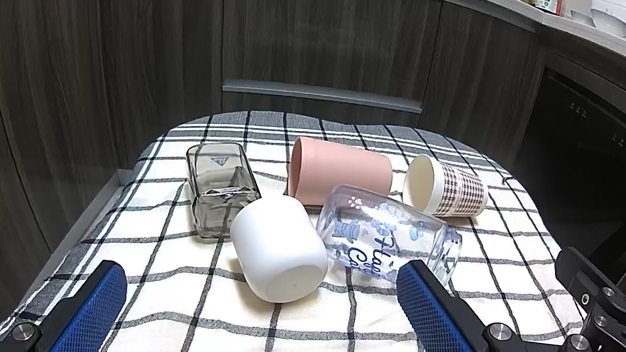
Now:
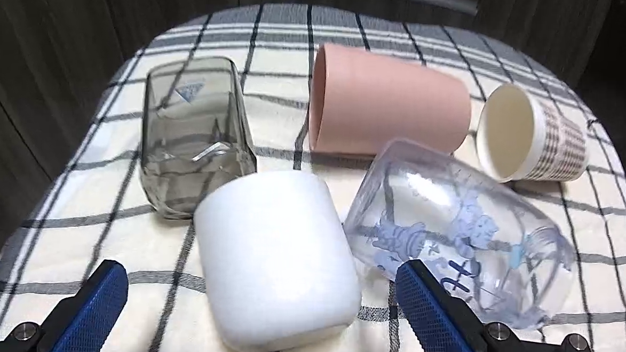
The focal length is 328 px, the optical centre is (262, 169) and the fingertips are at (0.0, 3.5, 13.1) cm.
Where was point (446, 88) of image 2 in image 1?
[374, 161]
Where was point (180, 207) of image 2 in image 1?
[211, 231]
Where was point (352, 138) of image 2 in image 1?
[316, 194]
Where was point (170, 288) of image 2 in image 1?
[207, 276]
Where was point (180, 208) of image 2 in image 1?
[211, 232]
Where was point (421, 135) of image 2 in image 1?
[360, 185]
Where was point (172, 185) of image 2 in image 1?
[206, 217]
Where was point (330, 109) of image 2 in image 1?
[303, 176]
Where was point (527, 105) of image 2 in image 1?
[430, 165]
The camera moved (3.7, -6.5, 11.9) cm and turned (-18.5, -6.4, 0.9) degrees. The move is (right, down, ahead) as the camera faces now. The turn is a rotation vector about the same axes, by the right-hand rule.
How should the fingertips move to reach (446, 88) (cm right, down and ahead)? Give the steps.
Same point in image 1: (374, 161)
Lens distortion: too large to triangulate
Estimated depth ~ 18.9 cm
Right of the camera ~ 12.3 cm
Down from the camera ~ -5.4 cm
From the fingertips = (right, down, depth) - fingertips = (12.3, -5.4, 18.9) - (0.0, 3.5, 13.1) = (12.3, -8.9, 5.8) cm
Would the fingertips close on that exact spot? no
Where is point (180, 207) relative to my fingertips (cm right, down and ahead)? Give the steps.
Same point in image 1: (211, 231)
Lens distortion: small
With the camera's turn undone = (211, 231) rotated by (18.5, 6.4, -0.9) degrees = (249, 124)
Parallax in y = 124 - 207 = -83 px
Pixels from centre = 124 - 169 = -45 px
Depth = (focal length * move down - pixels from centre * move ahead) / parallax = (328 * (-6.5) - (-45) * 11.9) / (-83) = (-2132 - (-535.5)) / (-83) = -1596.5 / (-83) = 19.2 cm
Right of the camera = (x - centre x) * depth / focal length = (180 - 262) * 19.2 / 328 = -4.8 cm
Down from the camera = (y - centre y) * depth / focal length = (207 - 169) * 19.2 / 328 = 2.2 cm
From the fingertips = (right, down, depth) - fingertips = (-4.8, 2.2, 19.2) - (0.0, 3.5, 13.1) = (-4.8, -1.3, 6.1) cm
Would the fingertips close on that exact spot? no
